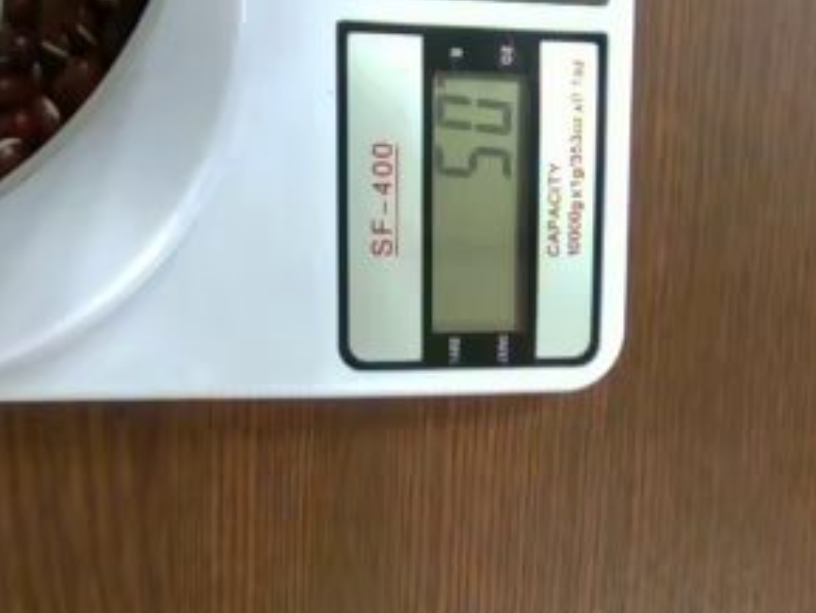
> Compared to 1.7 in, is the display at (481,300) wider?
Nope
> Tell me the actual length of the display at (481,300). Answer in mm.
52 mm
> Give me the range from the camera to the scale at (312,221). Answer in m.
0.183 m
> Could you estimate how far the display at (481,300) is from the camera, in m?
0.191 m
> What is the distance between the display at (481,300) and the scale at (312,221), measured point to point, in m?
0.039 m
